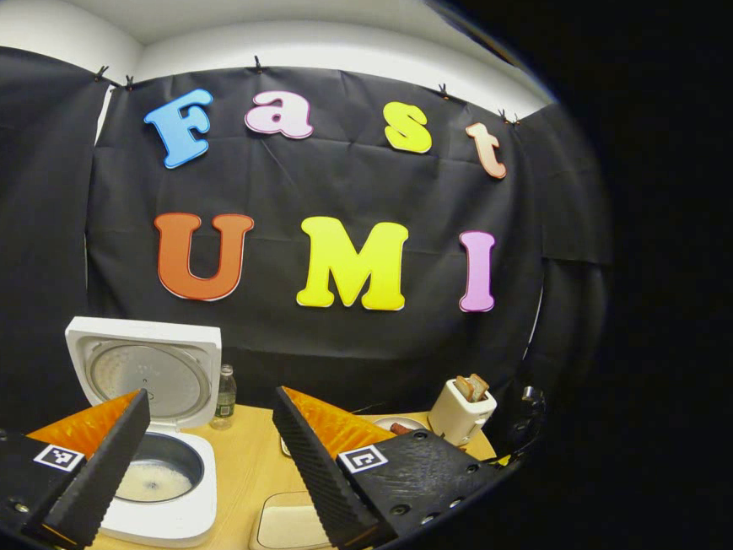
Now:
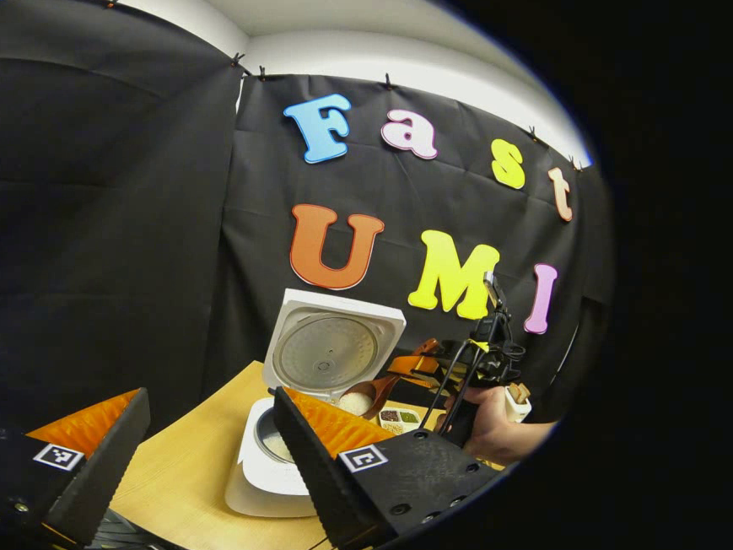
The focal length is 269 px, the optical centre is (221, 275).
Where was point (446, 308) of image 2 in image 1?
[347, 302]
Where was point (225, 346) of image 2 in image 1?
hidden
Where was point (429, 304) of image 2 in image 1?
[324, 300]
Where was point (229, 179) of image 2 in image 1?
[93, 199]
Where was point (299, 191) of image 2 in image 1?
[162, 201]
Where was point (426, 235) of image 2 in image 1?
[307, 224]
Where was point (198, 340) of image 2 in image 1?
hidden
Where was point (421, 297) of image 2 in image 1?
[312, 294]
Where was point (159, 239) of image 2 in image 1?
[23, 272]
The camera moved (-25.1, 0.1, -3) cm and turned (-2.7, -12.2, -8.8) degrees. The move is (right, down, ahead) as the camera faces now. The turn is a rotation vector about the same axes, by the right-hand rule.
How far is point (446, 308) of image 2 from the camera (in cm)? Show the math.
Same point in image 1: (347, 302)
Lens distortion: too large to triangulate
Estimated depth ~ 66.6 cm
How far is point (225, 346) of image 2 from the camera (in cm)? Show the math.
Same point in image 1: hidden, so can't triangulate
Estimated depth ~ 101.0 cm
